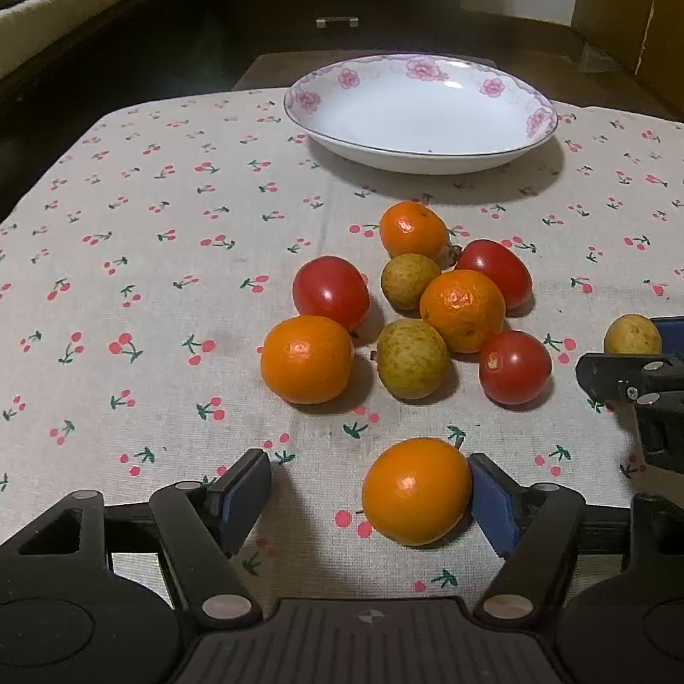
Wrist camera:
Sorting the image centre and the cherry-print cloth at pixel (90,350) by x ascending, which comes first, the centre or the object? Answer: the object
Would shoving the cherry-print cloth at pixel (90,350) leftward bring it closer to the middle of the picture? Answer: no
